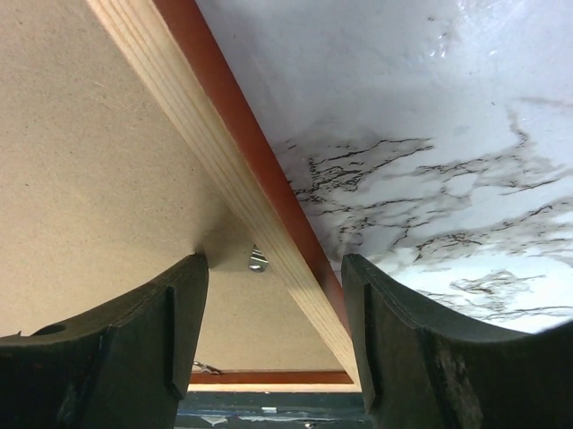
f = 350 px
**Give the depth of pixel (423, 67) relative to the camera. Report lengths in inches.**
3.6in

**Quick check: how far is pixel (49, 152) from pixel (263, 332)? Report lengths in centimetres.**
13.9cm

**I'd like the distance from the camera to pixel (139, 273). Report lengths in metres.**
0.175m

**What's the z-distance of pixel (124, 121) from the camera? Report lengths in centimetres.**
10.8cm

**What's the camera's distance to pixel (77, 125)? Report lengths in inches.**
4.4in

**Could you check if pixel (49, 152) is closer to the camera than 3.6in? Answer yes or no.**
No

